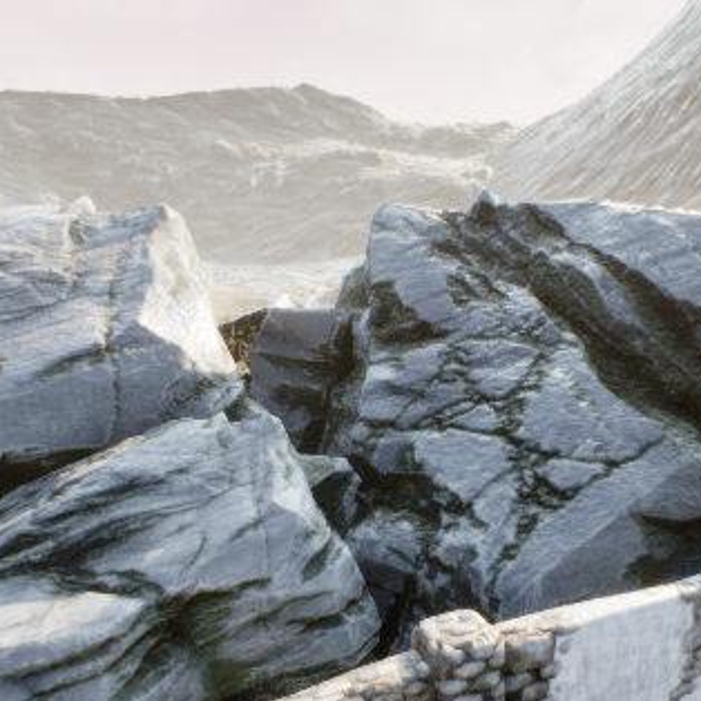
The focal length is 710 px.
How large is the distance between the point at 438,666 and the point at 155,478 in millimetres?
6699

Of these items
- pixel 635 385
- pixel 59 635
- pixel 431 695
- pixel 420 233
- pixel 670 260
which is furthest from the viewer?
pixel 420 233

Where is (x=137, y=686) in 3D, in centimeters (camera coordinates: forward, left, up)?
(887, 252, -410)

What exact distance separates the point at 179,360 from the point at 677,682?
10902mm

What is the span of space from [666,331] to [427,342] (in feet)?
15.2

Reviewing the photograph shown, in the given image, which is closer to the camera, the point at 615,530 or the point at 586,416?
the point at 615,530

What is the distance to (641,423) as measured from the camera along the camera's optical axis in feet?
35.8

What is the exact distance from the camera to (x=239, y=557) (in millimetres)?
9828

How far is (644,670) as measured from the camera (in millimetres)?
7175

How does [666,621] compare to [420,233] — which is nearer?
[666,621]

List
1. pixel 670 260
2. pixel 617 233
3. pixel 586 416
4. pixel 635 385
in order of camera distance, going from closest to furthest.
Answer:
1. pixel 586 416
2. pixel 635 385
3. pixel 670 260
4. pixel 617 233

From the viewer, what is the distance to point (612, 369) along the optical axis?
1288cm

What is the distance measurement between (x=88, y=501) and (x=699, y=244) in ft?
39.6

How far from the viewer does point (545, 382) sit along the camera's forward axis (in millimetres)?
12145

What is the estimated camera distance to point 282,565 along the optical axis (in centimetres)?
998

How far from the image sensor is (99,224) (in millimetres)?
20073

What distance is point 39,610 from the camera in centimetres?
960

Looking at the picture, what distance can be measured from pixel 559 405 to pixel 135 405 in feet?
26.2

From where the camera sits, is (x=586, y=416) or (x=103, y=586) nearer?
(x=103, y=586)

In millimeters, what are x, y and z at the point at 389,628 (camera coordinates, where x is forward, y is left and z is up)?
(10946, -660, -4371)

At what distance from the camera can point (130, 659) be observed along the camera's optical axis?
349 inches

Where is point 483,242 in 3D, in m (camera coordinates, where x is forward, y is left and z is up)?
(16.65, -3.20, 2.50)

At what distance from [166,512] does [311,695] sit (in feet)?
17.8
